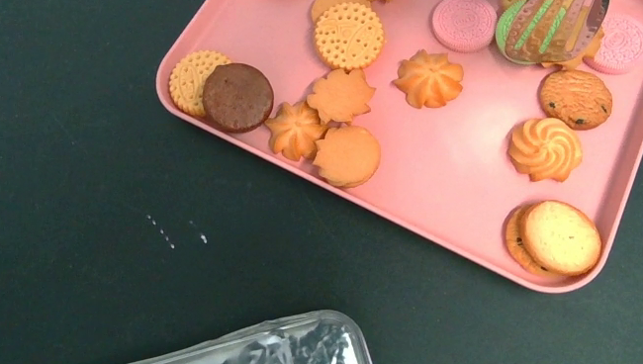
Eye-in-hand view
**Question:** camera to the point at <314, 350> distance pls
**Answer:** 241 millimetres from the camera.

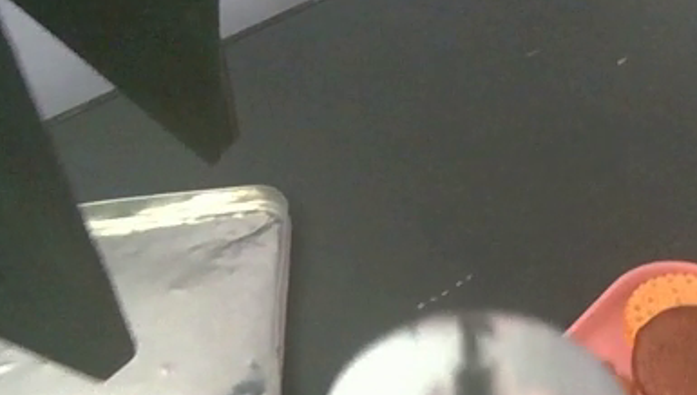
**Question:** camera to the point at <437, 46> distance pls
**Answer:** 503 millimetres from the camera.

